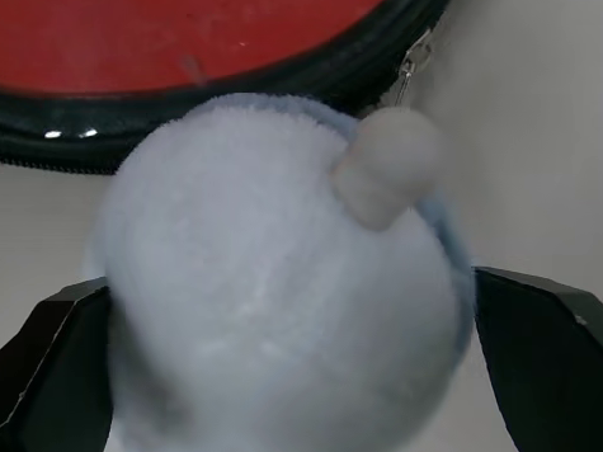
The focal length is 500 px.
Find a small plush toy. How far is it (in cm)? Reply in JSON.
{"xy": [274, 323], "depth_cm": 7.2}
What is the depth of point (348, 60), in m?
0.131
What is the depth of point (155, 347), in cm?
8.0
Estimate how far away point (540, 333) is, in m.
0.076
